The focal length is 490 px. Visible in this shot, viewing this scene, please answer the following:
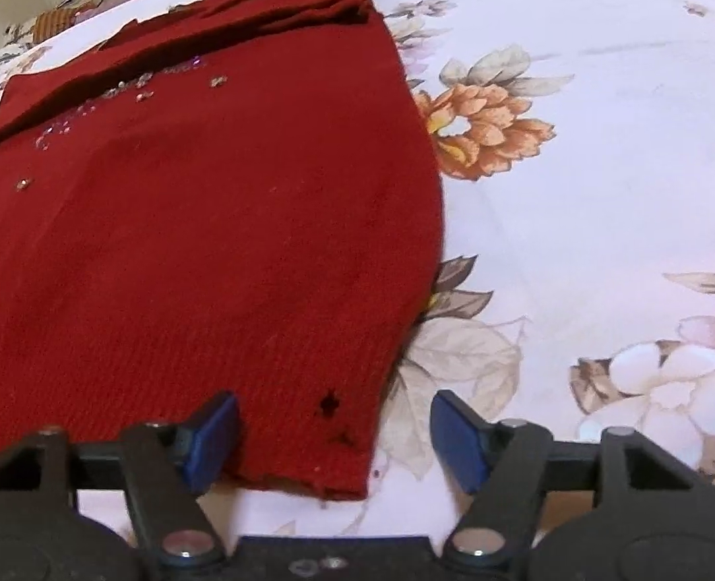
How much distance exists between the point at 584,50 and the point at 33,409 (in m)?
0.391

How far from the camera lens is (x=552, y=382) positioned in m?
0.154

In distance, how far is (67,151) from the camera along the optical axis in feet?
1.041

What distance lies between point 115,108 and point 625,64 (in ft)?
1.267

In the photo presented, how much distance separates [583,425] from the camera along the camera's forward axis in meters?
0.142

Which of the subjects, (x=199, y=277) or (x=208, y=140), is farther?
(x=208, y=140)

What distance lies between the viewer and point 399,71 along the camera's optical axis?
28.5 cm

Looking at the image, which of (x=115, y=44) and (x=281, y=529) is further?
(x=115, y=44)

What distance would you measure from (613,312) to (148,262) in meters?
0.204

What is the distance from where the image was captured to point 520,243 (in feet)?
0.647

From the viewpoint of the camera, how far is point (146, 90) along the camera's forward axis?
35.3 cm

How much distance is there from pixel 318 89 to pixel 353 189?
10.8 cm

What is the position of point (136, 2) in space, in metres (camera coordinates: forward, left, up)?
(0.601, 0.333, 0.441)

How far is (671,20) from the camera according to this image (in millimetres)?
310

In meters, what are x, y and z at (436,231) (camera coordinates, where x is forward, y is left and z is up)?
(0.192, -0.031, 0.023)

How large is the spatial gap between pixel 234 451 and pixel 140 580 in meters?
0.108

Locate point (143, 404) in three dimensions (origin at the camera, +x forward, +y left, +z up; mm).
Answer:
(170, 81, -43)

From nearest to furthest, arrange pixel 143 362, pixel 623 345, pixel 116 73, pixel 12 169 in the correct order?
pixel 623 345, pixel 143 362, pixel 12 169, pixel 116 73

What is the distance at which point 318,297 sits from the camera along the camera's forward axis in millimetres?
187

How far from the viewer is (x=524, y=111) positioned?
254 millimetres

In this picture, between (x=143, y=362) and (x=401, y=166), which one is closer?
(x=143, y=362)

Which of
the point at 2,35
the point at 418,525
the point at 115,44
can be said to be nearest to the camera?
the point at 418,525

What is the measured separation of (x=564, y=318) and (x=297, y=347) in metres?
0.098
